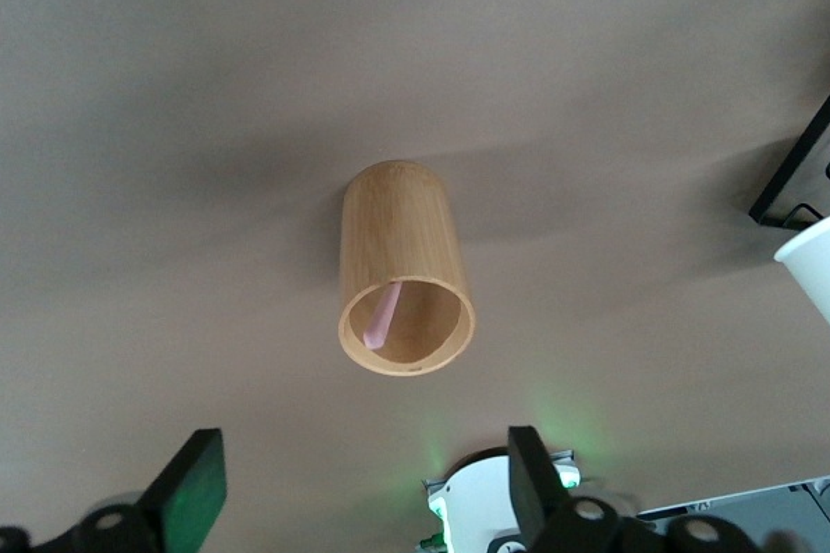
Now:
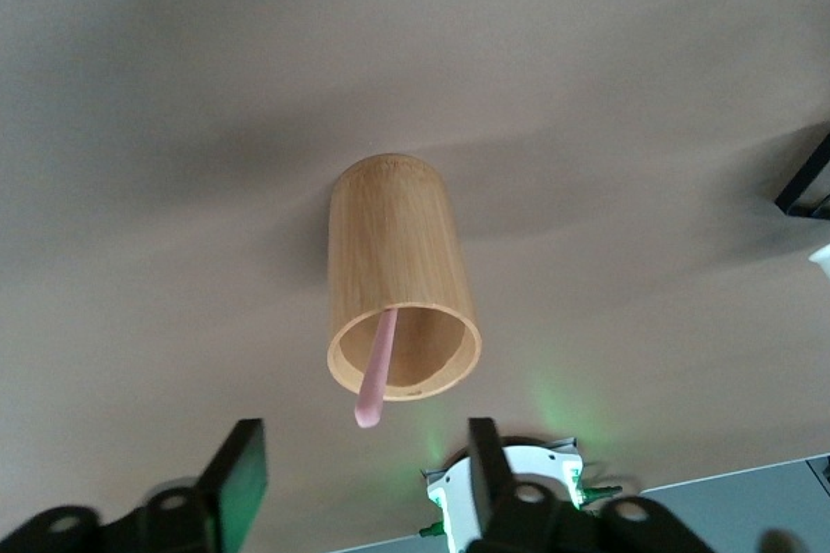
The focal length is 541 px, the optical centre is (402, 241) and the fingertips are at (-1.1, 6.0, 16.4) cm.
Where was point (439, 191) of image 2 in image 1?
[440, 192]
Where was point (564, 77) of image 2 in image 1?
[554, 92]
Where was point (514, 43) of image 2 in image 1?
[508, 63]
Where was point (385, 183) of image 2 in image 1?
[392, 182]
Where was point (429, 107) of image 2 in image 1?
[432, 119]
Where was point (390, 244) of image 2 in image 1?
[396, 230]
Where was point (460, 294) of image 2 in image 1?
[456, 273]
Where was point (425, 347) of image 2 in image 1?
[426, 330]
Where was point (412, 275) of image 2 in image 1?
[415, 254]
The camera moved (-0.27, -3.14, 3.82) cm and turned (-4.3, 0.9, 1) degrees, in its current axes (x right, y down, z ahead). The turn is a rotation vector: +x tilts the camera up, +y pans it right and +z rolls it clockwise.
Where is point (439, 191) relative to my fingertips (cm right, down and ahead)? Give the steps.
Match in image 1: (440, 192)
Lens distortion: small
Without the rotation = (440, 192) rotated by (4.3, -0.9, -1) degrees = (431, 150)
Disparity in y = 150 - 191 = -41 px
Pixels from centre = 150 - 241 = -91 px
Depth = (focal length * move down - pixels from centre * move ahead) / disparity = (541 * (-3.14) - (-91) * 3.82) / (-41) = (-1698.74 - (-347.62)) / (-41) = -1351.12 / (-41) = 33.0 cm
Right of the camera = (x - centre x) * depth / focal length = (439 - 402) * 33.0 / 541 = 2.3 cm
Down from the camera = (y - centre y) * depth / focal length = (191 - 241) * 33.0 / 541 = -3.0 cm
From the fingertips = (right, down, depth) - fingertips = (2.3, -3.0, 33.0) - (-1.1, 6.0, 16.4) = (3.4, -9.0, 16.6) cm
Would the fingertips close on that exact spot? no
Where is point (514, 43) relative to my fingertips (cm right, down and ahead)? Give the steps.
Match in image 1: (508, 63)
Lens distortion: small
Without the rotation = (508, 63) rotated by (4.3, -0.9, -1) degrees = (499, 16)
Disparity in y = 16 - 43 = -27 px
Pixels from centre = 16 - 241 = -225 px
Depth = (focal length * move down - pixels from centre * move ahead) / disparity = (541 * (-3.14) - (-225) * 3.82) / (-27) = (-1698.74 - (-859.5)) / (-27) = -839.24 / (-27) = 31.1 cm
Right of the camera = (x - centre x) * depth / focal length = (514 - 402) * 31.1 / 541 = 6.4 cm
Down from the camera = (y - centre y) * depth / focal length = (43 - 241) * 31.1 / 541 = -11.4 cm
From the fingertips = (right, down, depth) - fingertips = (6.4, -11.4, 31.1) - (-1.1, 6.0, 16.4) = (7.5, -17.4, 14.7) cm
Would the fingertips close on that exact spot? no
